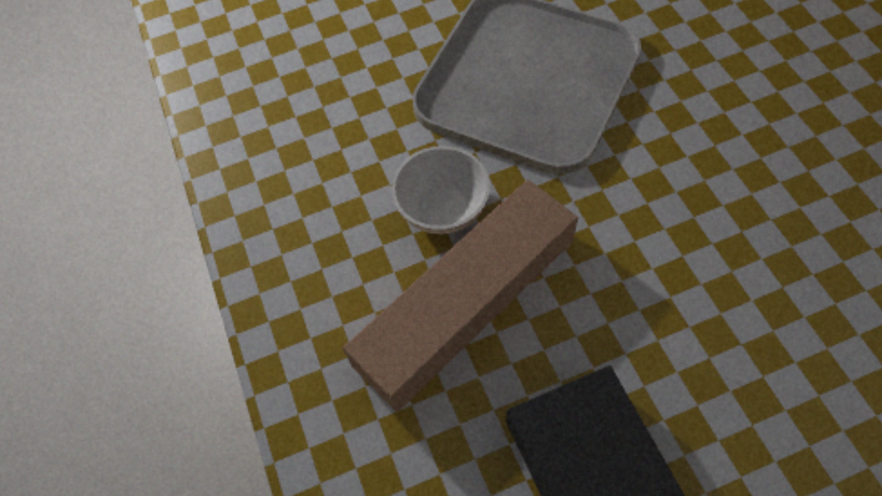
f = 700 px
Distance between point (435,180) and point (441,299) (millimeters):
136 mm
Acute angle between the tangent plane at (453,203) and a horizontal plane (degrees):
0°
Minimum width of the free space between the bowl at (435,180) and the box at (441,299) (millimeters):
10 mm
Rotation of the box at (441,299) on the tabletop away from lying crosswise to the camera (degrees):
45°
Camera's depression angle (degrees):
62°
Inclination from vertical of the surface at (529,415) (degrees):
90°
